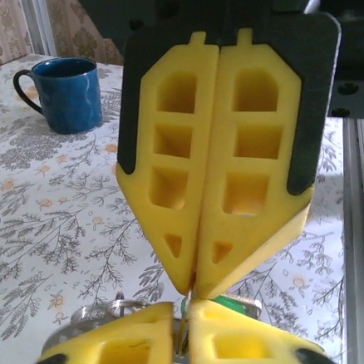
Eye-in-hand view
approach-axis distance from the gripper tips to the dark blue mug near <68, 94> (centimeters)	37.7
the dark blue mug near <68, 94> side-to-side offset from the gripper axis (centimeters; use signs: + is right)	-14.5
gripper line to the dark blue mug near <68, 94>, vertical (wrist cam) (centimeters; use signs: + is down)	-0.8
